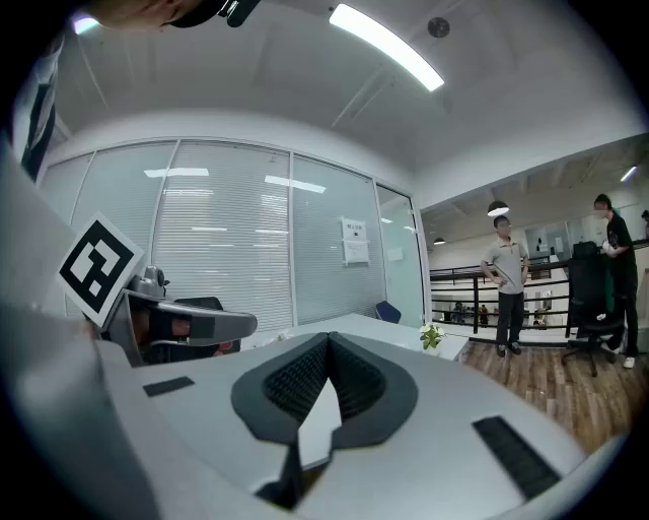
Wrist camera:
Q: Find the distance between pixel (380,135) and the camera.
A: I'd estimate 2214 mm.
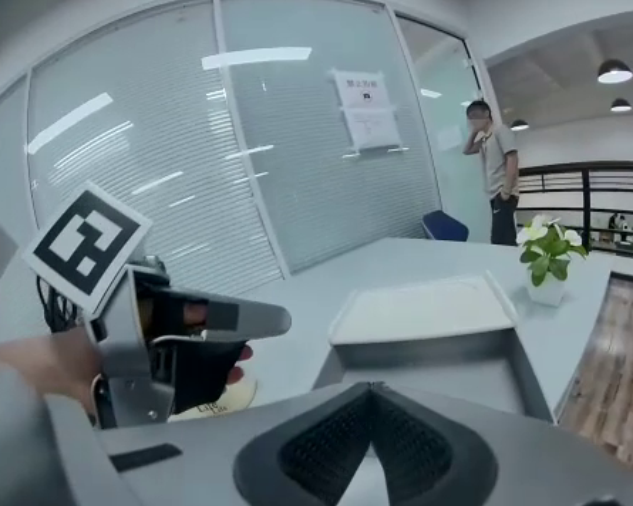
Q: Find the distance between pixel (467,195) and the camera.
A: I'd estimate 1534 mm.
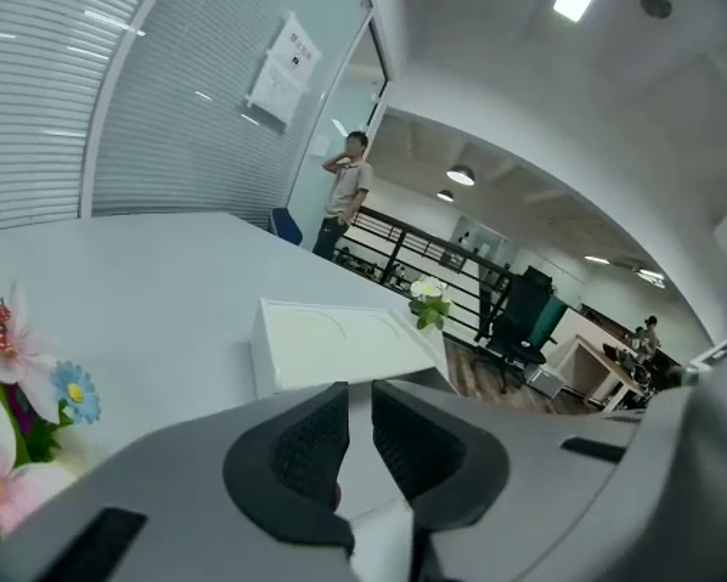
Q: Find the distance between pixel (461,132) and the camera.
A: I'd estimate 1857 mm.
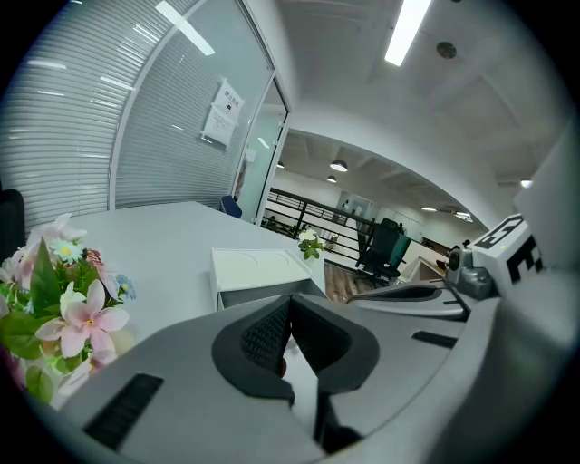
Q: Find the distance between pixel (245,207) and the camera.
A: I'd estimate 2156 mm.
